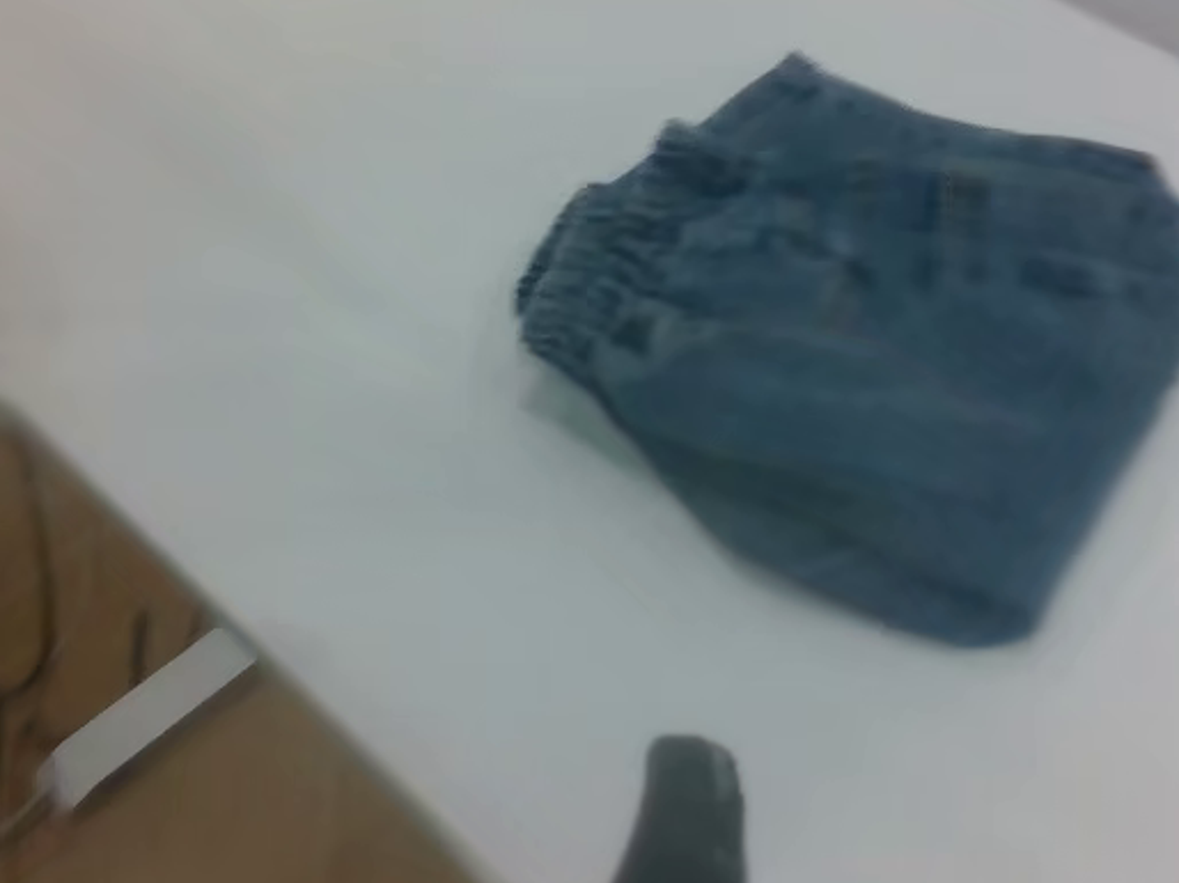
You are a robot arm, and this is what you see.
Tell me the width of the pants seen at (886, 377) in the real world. 25.4 centimetres
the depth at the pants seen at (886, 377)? 59.4 centimetres
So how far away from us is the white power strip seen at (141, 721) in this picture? 52.6 centimetres
